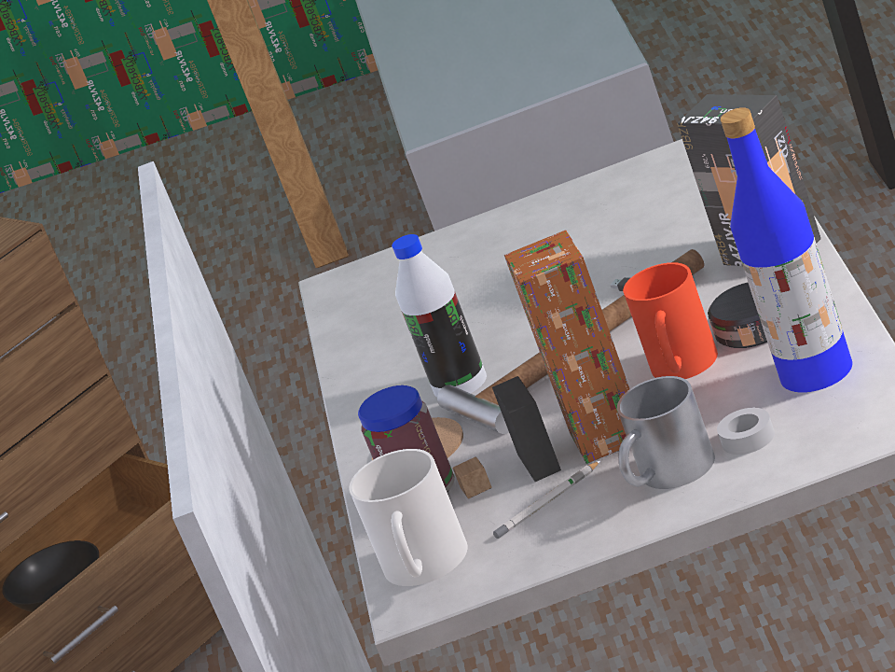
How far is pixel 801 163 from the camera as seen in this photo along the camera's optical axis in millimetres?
5308

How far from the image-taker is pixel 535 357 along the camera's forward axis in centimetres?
305.7

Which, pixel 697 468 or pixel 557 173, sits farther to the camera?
pixel 557 173

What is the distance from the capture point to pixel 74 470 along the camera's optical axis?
4522mm

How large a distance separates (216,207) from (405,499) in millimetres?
3347

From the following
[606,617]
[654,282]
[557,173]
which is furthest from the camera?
[557,173]

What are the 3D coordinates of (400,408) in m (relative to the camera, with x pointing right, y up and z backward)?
(-0.048, -0.073, -2.871)

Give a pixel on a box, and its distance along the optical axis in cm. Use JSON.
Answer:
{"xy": [572, 341], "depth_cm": 282.1}

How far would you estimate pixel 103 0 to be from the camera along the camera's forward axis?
6.300 metres

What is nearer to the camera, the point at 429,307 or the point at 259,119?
the point at 429,307

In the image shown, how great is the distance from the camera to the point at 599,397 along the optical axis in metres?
2.854

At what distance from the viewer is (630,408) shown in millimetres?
2815

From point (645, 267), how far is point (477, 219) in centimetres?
31.9

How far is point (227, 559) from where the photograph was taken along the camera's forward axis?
2.738 metres

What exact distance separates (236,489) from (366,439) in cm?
19.8

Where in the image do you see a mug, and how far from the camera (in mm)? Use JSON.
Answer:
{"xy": [408, 517], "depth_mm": 2755}

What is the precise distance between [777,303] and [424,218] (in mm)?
2865

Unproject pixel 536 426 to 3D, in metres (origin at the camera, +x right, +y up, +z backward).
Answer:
(0.090, -0.091, -2.860)

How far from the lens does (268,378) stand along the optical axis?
5279 mm
